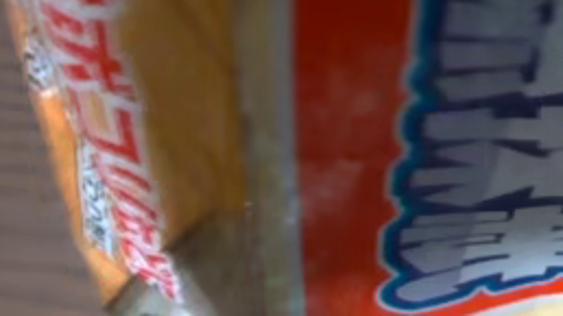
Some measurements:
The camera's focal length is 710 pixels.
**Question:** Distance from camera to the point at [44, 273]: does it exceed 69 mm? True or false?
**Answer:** True.

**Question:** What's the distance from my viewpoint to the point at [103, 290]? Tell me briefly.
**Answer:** About 138 mm.

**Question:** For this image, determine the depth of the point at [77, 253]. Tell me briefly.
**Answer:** It's roughly 137 mm from the lens.

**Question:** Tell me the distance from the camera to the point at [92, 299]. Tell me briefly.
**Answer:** 144 mm or so.

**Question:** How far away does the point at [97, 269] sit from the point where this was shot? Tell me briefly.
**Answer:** It's 134 mm away.

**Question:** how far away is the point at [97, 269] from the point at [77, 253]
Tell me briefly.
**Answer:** 6 mm or so.

